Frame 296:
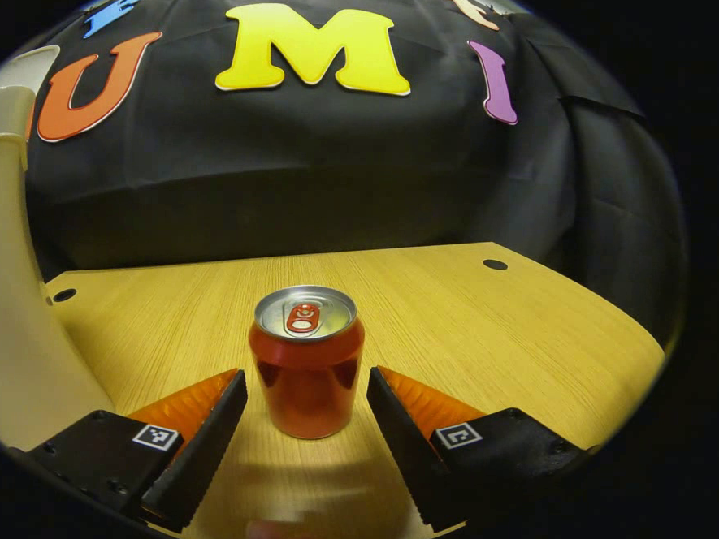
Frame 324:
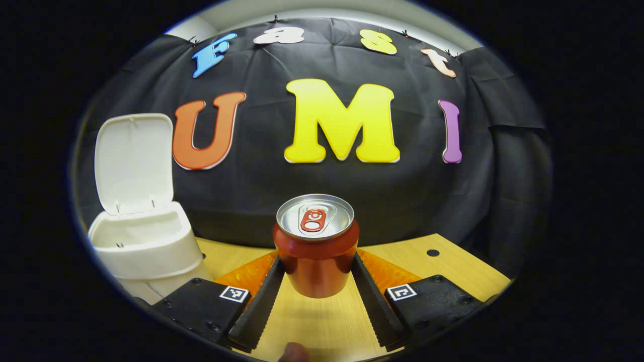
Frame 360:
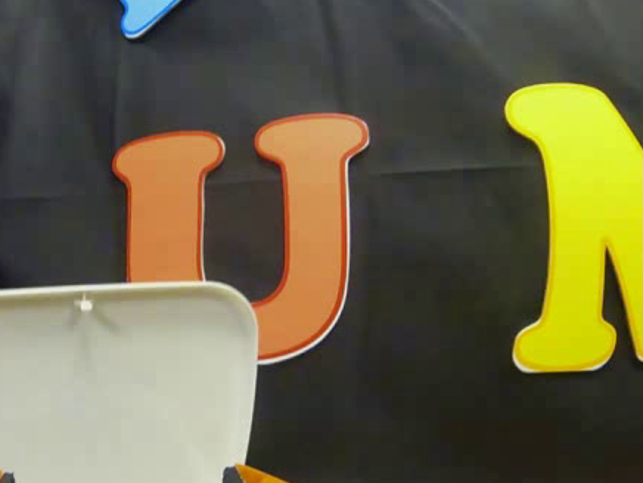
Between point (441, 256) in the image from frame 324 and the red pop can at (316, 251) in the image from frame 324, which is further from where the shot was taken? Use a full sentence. Of the red pop can at (316, 251) in the image from frame 324 and point (441, 256) in the image from frame 324, the more distant from the viewpoint is point (441, 256) in the image from frame 324.
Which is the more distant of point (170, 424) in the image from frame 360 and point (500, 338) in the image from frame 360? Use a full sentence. In terms of distance to the camera, between point (170, 424) in the image from frame 360 and point (500, 338) in the image from frame 360 the larger belongs to point (500, 338) in the image from frame 360.
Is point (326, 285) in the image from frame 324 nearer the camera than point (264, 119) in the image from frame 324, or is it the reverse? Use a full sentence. Between point (326, 285) in the image from frame 324 and point (264, 119) in the image from frame 324, the one that comes first in depth is point (326, 285) in the image from frame 324.
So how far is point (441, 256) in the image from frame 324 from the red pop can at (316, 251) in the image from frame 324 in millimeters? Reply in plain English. Straight-line distance, point (441, 256) in the image from frame 324 to the red pop can at (316, 251) in the image from frame 324: 613 mm.
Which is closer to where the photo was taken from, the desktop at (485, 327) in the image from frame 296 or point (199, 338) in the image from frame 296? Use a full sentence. Between the desktop at (485, 327) in the image from frame 296 and point (199, 338) in the image from frame 296, the one that comes first in depth is point (199, 338) in the image from frame 296.
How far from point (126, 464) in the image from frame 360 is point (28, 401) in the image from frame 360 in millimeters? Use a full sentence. Going straight from point (28, 401) in the image from frame 360 to point (126, 464) in the image from frame 360 covers 73 mm.
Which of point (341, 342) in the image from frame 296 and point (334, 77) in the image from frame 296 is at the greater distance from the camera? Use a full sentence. Depth comparison of point (341, 342) in the image from frame 296 and point (334, 77) in the image from frame 296: the farther is point (334, 77) in the image from frame 296.
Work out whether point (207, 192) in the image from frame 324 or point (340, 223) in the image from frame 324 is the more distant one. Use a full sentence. Given point (207, 192) in the image from frame 324 and point (340, 223) in the image from frame 324, the farther one from the lens is point (207, 192) in the image from frame 324.
